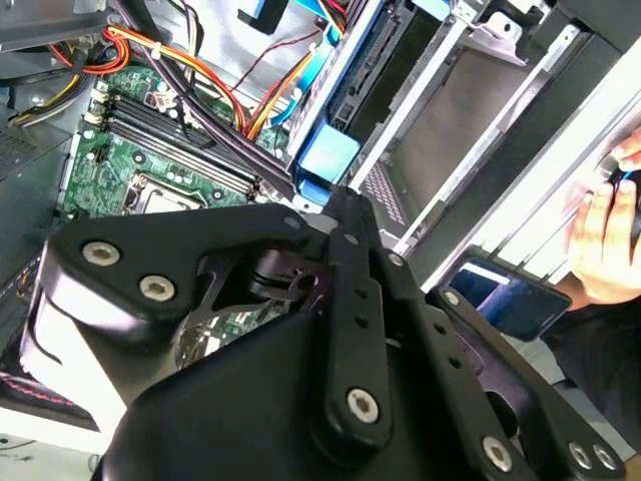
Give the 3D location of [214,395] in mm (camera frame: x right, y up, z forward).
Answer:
(-17, -25, 63)

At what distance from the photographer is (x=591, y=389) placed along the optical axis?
1.838ft

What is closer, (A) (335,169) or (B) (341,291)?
(B) (341,291)

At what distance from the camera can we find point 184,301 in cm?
7.2

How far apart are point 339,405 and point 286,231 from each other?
5.6cm

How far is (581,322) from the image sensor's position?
1.885ft

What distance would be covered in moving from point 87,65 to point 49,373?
28.2 cm

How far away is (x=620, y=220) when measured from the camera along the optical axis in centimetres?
36.5

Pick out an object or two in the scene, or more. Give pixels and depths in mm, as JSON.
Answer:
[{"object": "blue block", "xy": [325, 160], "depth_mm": 209}]

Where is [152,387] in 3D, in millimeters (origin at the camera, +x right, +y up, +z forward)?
(-26, -23, 61)

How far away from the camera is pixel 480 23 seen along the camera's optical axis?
0.177 metres

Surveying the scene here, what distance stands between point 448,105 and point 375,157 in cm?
12.3

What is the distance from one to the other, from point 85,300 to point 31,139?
1.063 feet

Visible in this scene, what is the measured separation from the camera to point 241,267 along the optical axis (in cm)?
10.7

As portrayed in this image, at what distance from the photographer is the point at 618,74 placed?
1.123ft

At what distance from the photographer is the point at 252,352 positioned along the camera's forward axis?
74mm

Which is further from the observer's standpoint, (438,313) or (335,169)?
(335,169)

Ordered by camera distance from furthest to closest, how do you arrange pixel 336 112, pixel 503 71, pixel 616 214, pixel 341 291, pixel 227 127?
pixel 616 214
pixel 227 127
pixel 503 71
pixel 336 112
pixel 341 291
